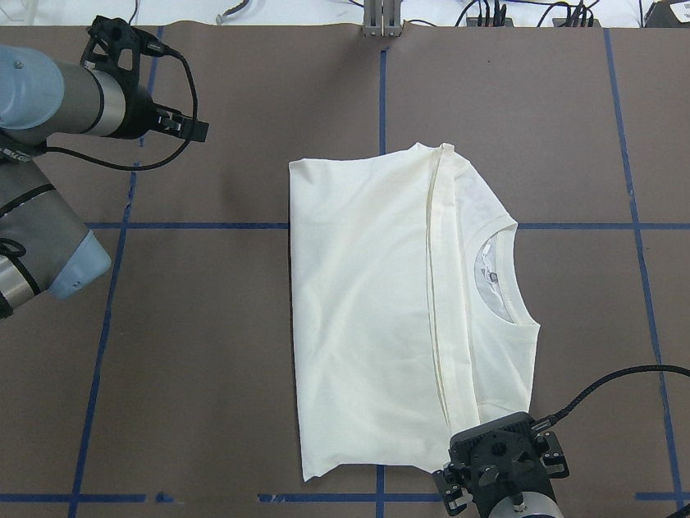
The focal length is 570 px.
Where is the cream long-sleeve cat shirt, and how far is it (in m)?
(415, 335), 0.826 m
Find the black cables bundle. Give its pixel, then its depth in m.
(578, 14), 1.124 m
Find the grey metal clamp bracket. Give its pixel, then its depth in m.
(381, 18), 0.991 m
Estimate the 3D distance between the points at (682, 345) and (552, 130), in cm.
40.5
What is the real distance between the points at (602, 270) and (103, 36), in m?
0.735
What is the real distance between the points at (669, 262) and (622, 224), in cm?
9.2
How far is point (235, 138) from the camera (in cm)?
95.2
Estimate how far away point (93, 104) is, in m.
0.621
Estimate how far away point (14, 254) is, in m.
0.591
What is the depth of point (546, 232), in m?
0.897
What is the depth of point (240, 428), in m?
0.789
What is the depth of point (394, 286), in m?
0.853
